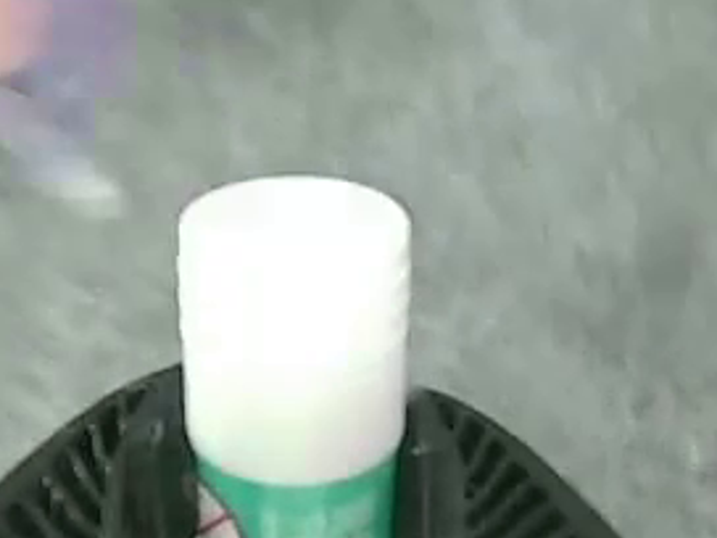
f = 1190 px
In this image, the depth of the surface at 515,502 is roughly 113 millimetres.
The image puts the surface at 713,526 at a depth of 268 millimetres.
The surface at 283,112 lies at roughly 250 millimetres from the camera.
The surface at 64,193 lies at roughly 252 millimetres from the camera.
